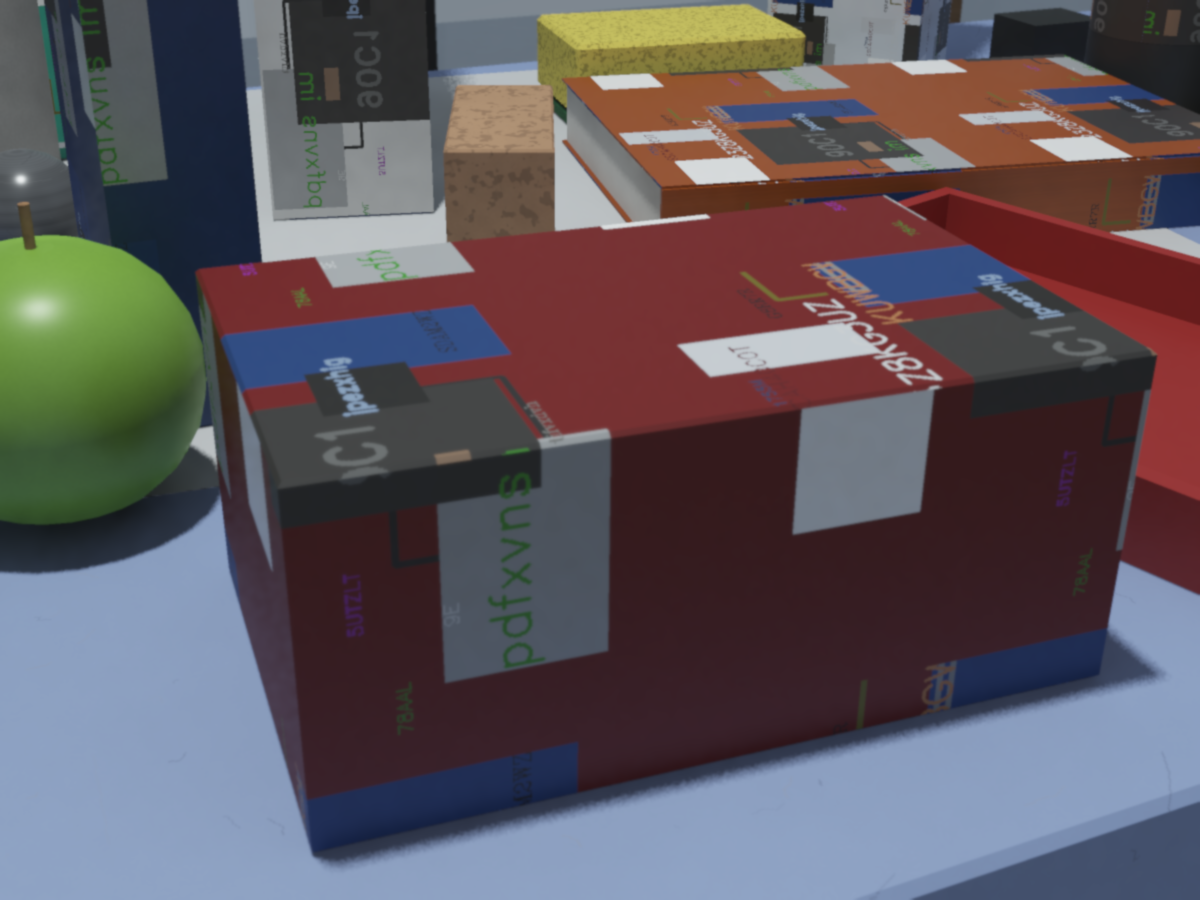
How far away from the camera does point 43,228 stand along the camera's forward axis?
49.3 centimetres

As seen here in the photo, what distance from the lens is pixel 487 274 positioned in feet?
1.025

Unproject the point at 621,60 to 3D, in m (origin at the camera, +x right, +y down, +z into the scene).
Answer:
(0.009, -0.165, 0.663)

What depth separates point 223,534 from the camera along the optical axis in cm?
36.0

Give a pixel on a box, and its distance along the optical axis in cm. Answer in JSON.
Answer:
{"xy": [654, 497], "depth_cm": 25.6}

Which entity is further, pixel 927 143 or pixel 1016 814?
pixel 927 143

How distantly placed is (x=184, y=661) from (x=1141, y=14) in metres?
0.515

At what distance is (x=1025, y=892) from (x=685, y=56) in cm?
47.1

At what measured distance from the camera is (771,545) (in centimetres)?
26.9

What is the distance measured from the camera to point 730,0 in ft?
18.548

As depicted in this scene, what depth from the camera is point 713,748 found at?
28.4 cm

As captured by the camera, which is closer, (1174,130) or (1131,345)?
(1131,345)

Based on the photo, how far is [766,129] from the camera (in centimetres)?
57.8

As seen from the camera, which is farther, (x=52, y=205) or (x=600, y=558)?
(x=52, y=205)

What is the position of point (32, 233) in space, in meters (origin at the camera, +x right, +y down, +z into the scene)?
(-0.125, -0.048, 0.343)

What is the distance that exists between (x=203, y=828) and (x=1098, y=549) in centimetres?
17.1

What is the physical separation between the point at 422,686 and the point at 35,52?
36.5 cm

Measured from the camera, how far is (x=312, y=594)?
242 millimetres
